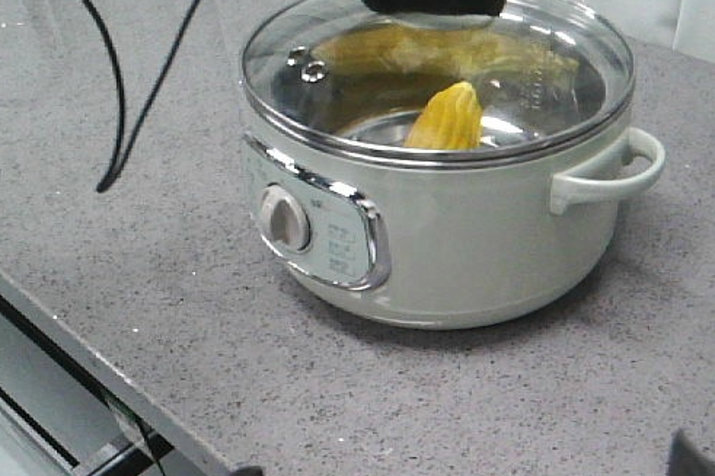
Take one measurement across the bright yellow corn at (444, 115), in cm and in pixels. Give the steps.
Actual size ≈ 4.2 cm
Edges: (420, 115), (481, 115)
Apparent size = 481 − 420 = 61 px
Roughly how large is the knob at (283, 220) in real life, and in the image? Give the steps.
Actual size ≈ 3.7 cm
Edges: (261, 198), (306, 243)
Apparent size = √((306 − 261)² + (243 − 198)²) = 64 px
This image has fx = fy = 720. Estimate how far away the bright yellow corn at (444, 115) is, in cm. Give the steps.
Distance = focal length × actual size / apparent size = 720 × 4.2 / 61 = 49.6 cm
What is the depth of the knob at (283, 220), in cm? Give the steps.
Distance = focal length × actual size / apparent size = 720 × 3.7 / 64 = 41.6 cm
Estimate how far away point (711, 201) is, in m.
0.574
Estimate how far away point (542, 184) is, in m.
0.378
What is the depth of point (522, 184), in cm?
37.3
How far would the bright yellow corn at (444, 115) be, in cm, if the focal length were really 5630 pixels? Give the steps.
Distance = focal length × actual size / apparent size = 5630 × 4.2 / 61 = 387.6 cm
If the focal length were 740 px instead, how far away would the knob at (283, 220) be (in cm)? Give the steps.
Distance = focal length × actual size / apparent size = 740 × 3.7 / 64 = 42.8 cm
